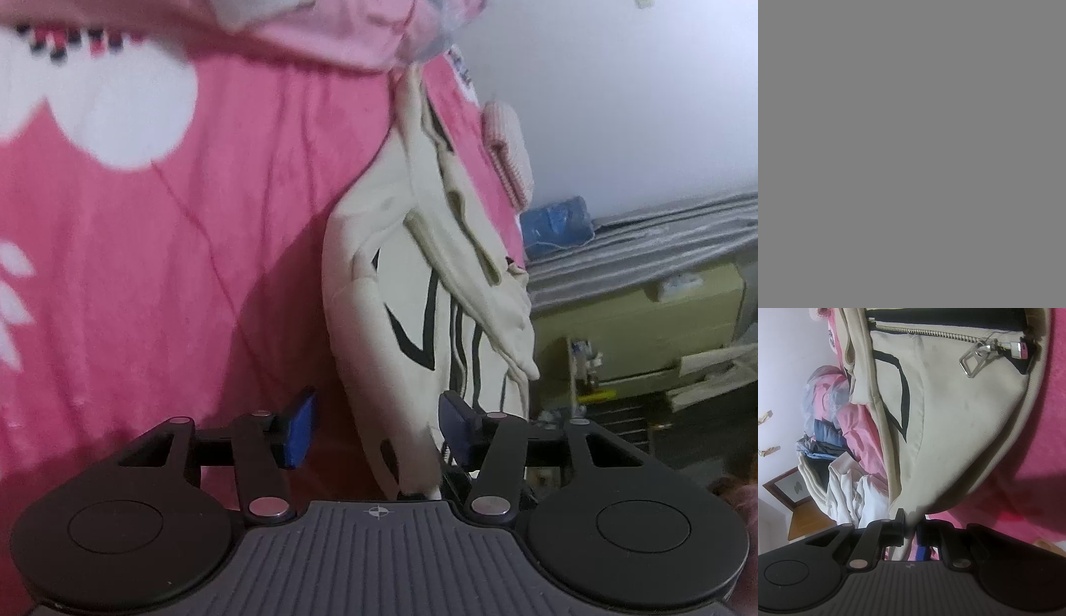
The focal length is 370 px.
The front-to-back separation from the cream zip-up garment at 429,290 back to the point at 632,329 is 152.3 centimetres.
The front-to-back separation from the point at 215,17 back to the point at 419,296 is 20.6 centimetres.
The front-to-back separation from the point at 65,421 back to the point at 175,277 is 5.7 centimetres.
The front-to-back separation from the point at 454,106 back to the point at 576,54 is 54.0 centimetres.
